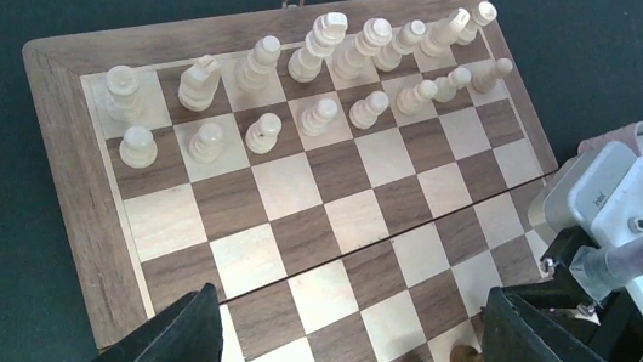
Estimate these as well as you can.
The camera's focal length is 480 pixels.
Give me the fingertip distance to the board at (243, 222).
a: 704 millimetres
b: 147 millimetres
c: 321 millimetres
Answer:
b
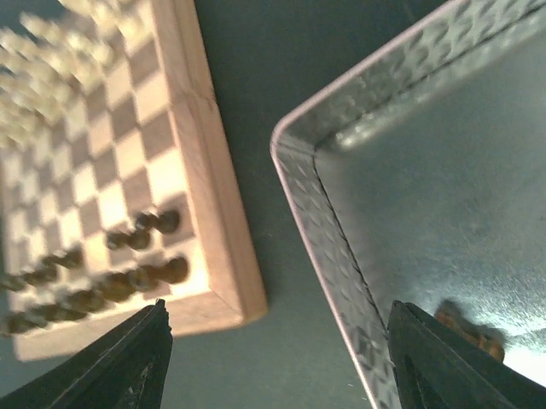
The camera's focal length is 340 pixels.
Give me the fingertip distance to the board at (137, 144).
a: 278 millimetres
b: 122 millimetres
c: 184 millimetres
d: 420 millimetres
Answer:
c
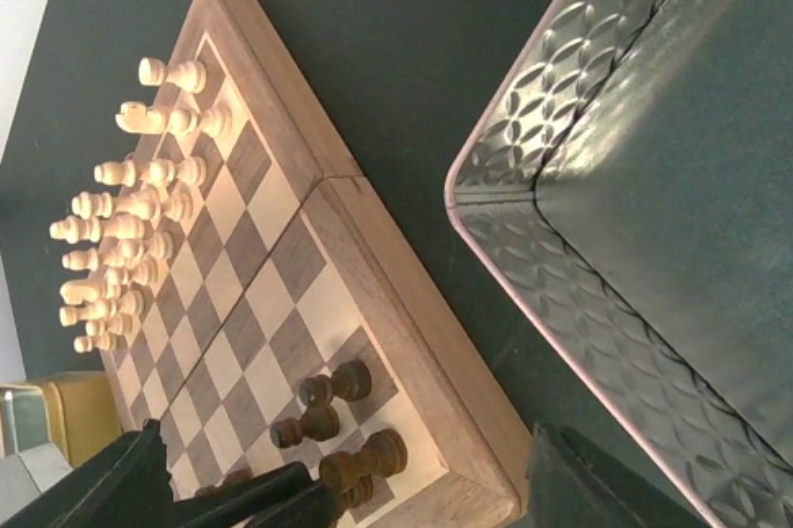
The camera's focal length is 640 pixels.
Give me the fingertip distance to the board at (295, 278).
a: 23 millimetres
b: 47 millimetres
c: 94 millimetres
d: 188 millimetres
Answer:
d
